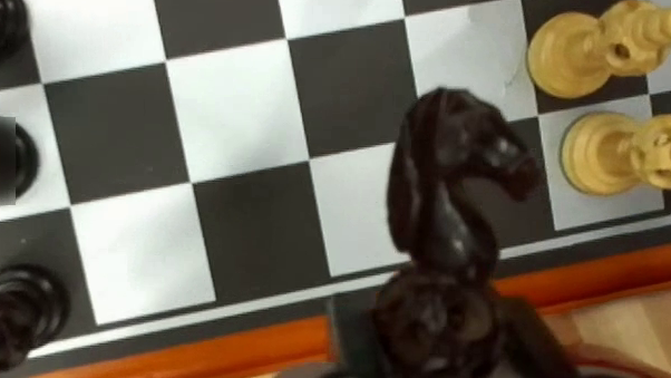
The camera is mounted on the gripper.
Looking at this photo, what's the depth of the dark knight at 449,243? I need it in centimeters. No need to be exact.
~16cm
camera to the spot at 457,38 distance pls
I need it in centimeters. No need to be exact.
~28cm
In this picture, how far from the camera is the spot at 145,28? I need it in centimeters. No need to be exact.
~26cm
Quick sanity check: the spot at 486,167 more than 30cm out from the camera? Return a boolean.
false
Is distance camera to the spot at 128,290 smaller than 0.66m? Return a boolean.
true
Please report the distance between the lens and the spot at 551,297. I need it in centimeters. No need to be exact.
~29cm
